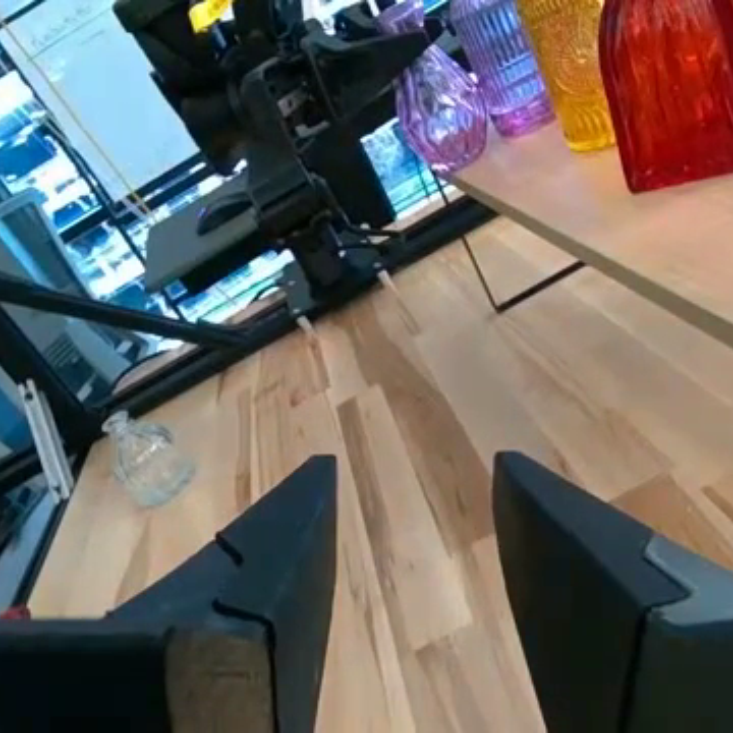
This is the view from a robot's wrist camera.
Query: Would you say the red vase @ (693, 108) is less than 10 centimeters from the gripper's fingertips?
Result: No.
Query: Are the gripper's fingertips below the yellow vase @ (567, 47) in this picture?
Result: Yes.
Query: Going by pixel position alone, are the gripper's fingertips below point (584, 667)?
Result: No.
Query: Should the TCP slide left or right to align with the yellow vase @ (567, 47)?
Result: Right.
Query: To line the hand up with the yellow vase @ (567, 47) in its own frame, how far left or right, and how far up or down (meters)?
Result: 0.099 meters right and 0.092 meters up.
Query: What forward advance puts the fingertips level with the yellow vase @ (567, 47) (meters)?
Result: Approximately 0.282 meters.
